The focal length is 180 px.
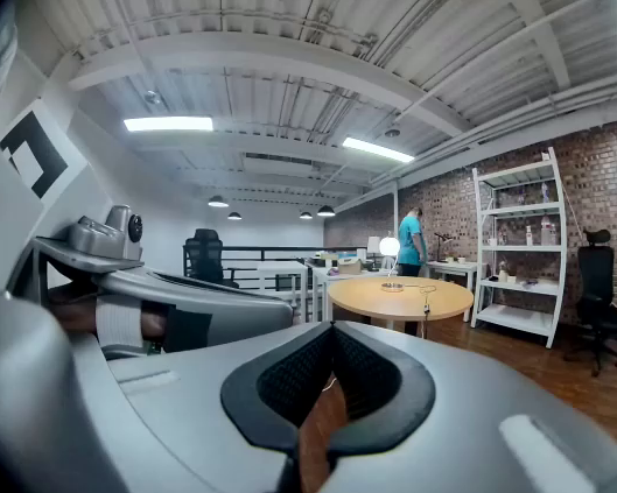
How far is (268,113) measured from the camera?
7.354 feet

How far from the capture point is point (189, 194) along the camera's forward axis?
4.760m

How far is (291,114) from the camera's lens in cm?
227.6

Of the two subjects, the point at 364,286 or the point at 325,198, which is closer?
the point at 364,286

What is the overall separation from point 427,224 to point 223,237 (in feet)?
17.762

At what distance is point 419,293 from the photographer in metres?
0.988

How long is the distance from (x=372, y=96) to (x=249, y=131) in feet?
7.168

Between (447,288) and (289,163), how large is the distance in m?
3.339

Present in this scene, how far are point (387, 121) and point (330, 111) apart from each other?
0.931 metres

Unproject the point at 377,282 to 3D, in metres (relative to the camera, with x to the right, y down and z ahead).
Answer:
(0.565, 0.307, 1.374)

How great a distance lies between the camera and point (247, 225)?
17.388ft

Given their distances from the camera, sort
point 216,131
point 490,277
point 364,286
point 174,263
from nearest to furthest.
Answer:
point 364,286 → point 490,277 → point 216,131 → point 174,263

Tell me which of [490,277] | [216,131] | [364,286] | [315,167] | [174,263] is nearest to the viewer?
[364,286]

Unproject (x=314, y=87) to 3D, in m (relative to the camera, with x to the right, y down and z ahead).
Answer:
(0.014, -1.964, 1.709)

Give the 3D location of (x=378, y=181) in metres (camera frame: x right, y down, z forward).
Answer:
(1.706, -1.615, 3.923)

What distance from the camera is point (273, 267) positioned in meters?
2.202

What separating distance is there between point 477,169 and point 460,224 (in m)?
0.953

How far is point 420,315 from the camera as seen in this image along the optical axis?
26.11 inches

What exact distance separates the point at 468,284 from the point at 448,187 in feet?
5.887

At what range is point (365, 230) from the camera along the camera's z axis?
522.1cm

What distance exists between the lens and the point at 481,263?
1.495 meters

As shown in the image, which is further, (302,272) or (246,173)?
(246,173)

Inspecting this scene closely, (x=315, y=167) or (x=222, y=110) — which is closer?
(x=222, y=110)
